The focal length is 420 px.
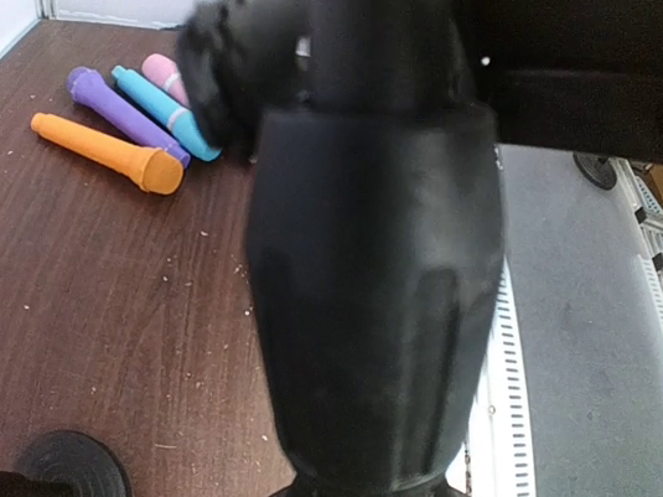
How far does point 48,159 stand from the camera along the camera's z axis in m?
0.434

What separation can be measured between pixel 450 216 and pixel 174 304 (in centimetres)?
38.4

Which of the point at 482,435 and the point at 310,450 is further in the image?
the point at 482,435

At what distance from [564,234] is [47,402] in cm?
69.9

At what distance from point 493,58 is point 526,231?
1.763ft

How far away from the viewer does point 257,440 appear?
338 millimetres

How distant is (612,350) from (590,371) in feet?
0.223

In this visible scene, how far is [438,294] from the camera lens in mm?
47

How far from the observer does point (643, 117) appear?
68mm

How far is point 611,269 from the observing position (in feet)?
1.869

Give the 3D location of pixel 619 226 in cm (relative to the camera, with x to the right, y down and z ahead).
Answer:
(52.5, -4.2, 64.0)

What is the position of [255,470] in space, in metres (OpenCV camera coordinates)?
(-0.068, 0.190, 0.323)

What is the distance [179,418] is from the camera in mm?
331

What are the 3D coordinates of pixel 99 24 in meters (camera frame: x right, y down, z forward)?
(-0.420, -0.395, 0.596)

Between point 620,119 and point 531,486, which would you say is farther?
point 531,486

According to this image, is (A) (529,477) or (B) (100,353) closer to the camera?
(B) (100,353)

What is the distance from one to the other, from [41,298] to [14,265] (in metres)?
0.055

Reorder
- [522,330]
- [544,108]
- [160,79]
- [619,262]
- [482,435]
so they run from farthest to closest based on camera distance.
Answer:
[619,262]
[160,79]
[522,330]
[482,435]
[544,108]

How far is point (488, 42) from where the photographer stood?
0.082 meters

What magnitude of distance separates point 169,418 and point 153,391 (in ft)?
0.094

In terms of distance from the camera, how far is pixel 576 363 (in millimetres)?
457

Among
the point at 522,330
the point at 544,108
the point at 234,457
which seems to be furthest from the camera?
the point at 522,330

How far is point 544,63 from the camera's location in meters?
0.077
